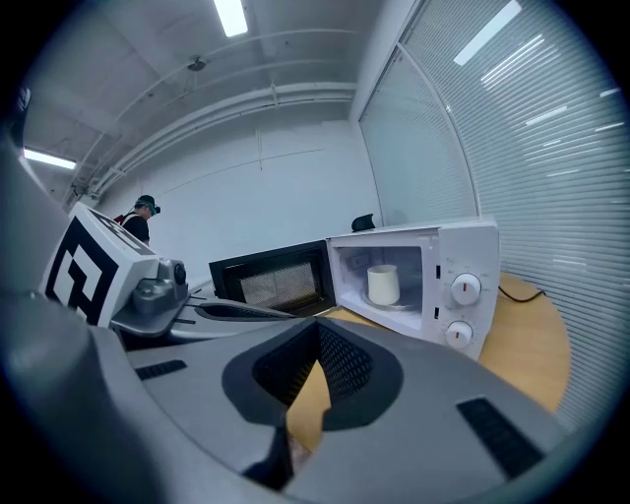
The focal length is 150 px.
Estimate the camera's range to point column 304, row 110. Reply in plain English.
The distance from the camera to point column 304, row 110 is 1916 millimetres.
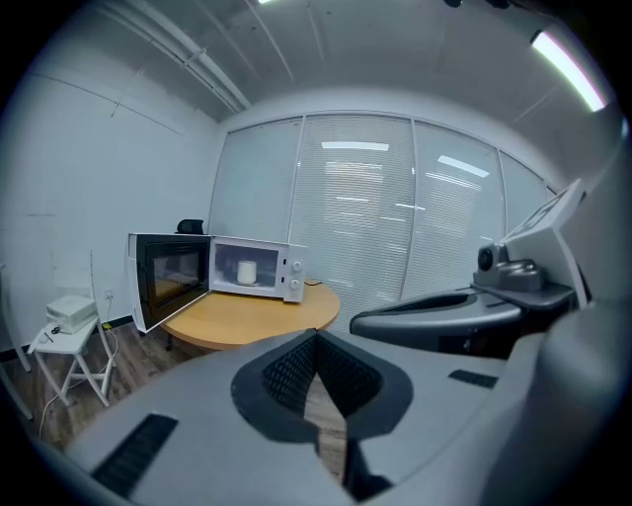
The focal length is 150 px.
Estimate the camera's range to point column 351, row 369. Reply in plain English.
The distance from the camera to point column 351, row 369 is 68 millimetres.
